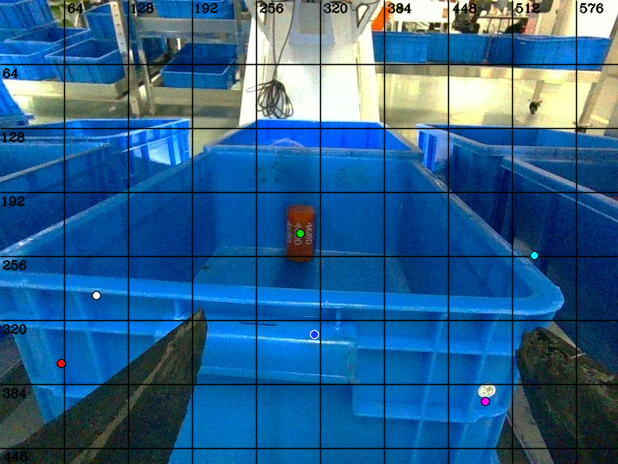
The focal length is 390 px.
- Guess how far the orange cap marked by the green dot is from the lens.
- 0.574m from the camera.
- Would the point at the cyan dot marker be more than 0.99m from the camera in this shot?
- No
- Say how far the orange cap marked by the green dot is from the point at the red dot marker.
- Estimated: 0.381m.
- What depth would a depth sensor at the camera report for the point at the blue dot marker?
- About 0.202m from the camera.
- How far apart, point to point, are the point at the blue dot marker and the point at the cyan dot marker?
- It comes to 0.430m.
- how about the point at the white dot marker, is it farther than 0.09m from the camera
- Yes
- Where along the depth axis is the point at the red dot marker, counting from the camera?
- That's 0.224m.
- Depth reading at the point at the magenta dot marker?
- Close to 0.225m.
